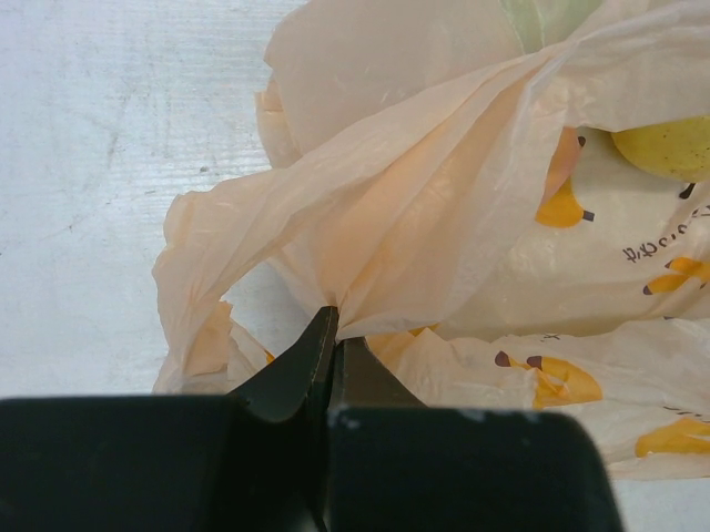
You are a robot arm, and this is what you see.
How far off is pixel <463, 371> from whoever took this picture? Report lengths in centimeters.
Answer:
23.5 centimeters.
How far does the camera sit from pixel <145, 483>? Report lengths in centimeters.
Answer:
2.9 centimeters.
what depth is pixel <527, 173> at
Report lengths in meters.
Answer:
0.153 meters.
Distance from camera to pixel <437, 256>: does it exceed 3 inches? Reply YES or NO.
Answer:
YES.
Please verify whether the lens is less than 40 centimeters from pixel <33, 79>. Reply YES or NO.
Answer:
YES.
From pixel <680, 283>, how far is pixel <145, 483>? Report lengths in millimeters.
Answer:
326 millimeters.
